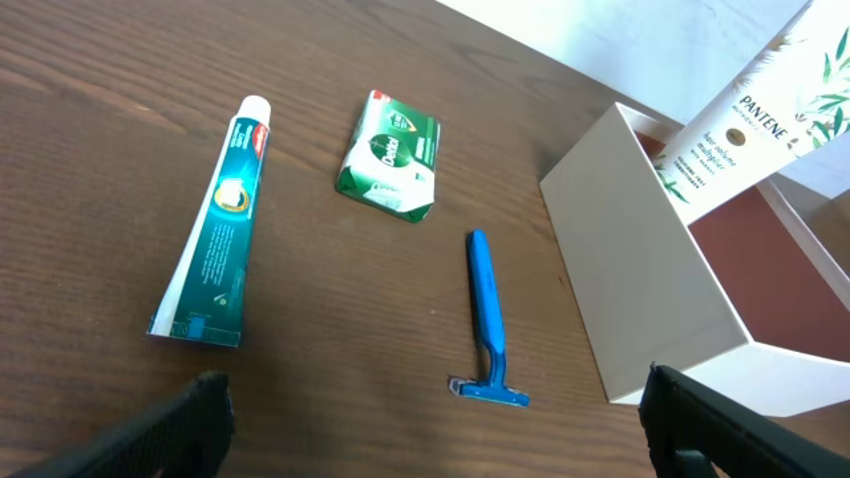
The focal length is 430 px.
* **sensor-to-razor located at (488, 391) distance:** 8.6 in.
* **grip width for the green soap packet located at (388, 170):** 2.1 in.
